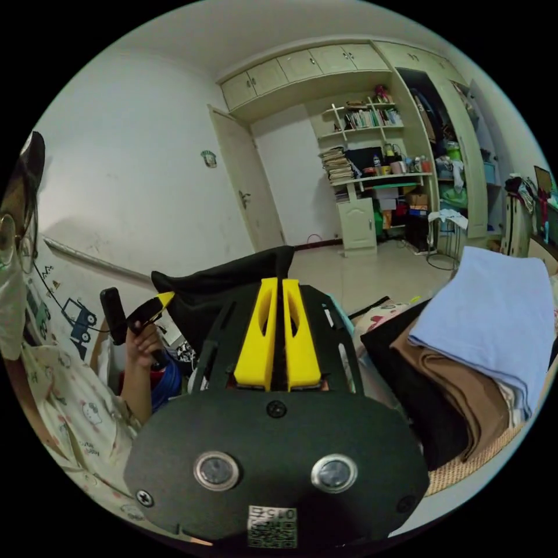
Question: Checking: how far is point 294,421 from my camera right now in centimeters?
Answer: About 4.2 centimetres

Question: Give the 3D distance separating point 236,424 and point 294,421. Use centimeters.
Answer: About 1.9 centimetres

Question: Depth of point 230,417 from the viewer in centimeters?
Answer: About 4.2 centimetres

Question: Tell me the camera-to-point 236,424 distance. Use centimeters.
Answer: About 4.0 centimetres

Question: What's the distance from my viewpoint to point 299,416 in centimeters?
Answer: About 4.3 centimetres

